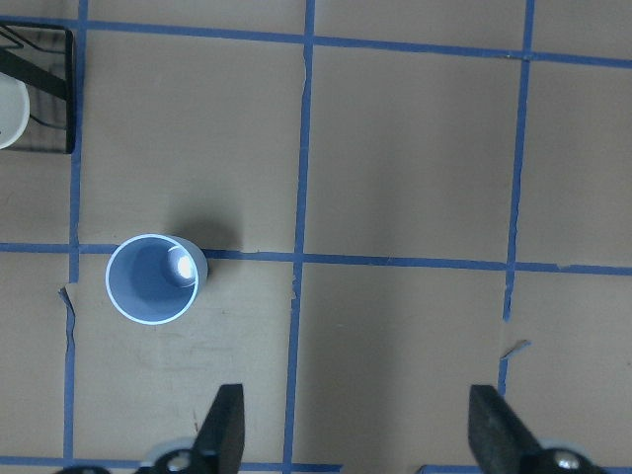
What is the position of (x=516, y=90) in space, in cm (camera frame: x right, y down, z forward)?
(22.0, -16.4, 51.1)

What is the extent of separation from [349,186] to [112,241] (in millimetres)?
264

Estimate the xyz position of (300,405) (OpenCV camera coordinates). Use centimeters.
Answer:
(-2.2, 18.9, 51.0)

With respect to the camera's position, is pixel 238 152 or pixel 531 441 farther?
pixel 238 152

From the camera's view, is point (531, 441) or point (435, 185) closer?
point (531, 441)

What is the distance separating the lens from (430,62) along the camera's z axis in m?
0.504

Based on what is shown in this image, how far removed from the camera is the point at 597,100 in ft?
1.698

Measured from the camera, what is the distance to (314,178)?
1.646ft

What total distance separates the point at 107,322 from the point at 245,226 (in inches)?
7.18

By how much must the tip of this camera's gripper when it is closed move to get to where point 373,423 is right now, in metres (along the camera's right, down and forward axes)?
(0.049, 0.153, 0.355)

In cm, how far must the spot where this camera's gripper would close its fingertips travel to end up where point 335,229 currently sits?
35.1

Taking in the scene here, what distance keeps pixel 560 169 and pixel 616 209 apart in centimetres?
8.2

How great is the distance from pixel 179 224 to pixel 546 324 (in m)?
0.429

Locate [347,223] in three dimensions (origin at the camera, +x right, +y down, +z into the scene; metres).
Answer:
(0.030, -0.014, 0.506)

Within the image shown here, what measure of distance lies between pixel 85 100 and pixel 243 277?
0.829 feet

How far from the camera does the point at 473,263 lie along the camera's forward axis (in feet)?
1.692

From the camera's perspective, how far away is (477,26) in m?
0.506

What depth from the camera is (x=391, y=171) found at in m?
0.506

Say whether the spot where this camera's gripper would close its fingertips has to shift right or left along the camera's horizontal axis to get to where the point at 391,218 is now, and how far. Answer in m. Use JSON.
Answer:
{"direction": "right", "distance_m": 0.067}

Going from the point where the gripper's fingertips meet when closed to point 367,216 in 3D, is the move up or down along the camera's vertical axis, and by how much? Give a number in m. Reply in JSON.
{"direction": "up", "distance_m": 0.080}

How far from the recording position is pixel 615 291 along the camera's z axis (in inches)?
20.76

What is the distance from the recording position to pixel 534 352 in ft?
1.720

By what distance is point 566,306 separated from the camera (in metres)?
0.524

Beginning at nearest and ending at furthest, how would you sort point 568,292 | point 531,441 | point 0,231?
point 531,441, point 0,231, point 568,292

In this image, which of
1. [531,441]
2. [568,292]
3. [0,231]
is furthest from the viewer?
[568,292]

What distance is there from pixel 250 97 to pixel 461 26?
0.246 m
